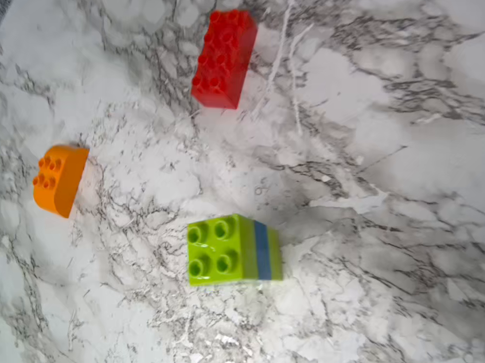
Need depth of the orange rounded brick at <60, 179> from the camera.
11.6 inches

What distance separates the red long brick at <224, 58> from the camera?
9.3 inches

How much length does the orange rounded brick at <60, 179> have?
2.3 inches

